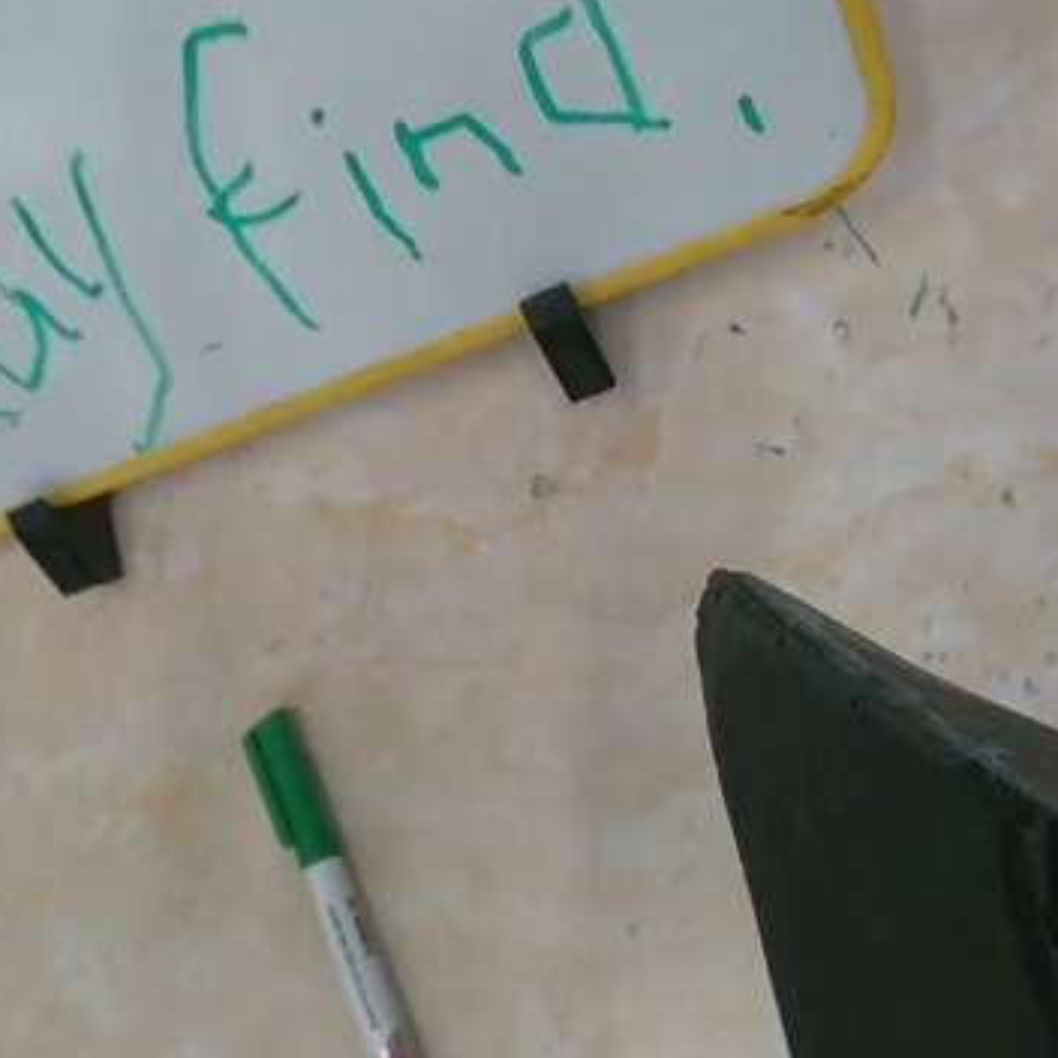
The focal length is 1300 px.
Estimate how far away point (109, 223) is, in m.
0.324
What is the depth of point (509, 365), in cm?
35.9
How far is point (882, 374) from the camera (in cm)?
31.9
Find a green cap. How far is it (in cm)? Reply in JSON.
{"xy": [284, 773], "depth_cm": 34.0}
